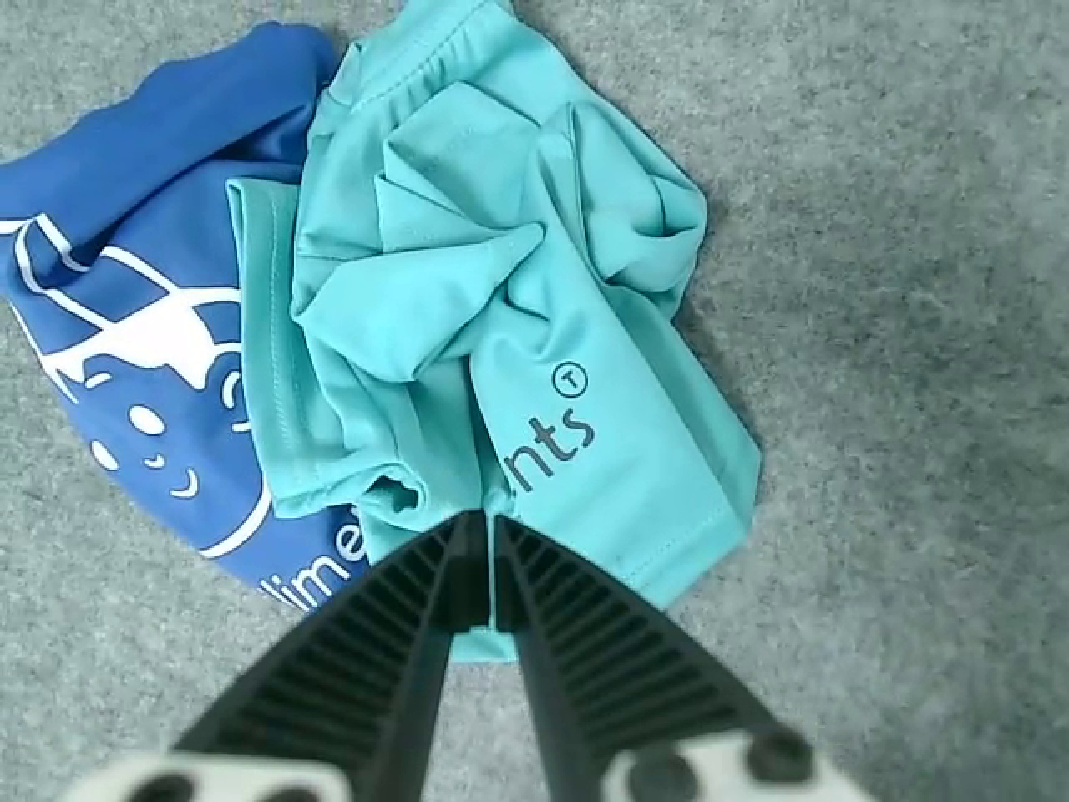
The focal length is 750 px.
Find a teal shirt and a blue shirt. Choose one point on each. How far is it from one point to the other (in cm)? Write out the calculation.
Teal shirt: pixel (503, 319), depth ≈ 22.9 cm
Blue shirt: pixel (117, 301), depth ≈ 22.4 cm
Offset in the image plane ≈ 11.4 cm
Depth offset = 22.9 − 22.4 = 0.5 cm
Total distance = √(offset in the image plane² + depth offset²) = √(11.4² + 0.5²) = 11.4 cm
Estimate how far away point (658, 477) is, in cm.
23.3
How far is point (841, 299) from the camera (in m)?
0.257
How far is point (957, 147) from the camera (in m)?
0.252
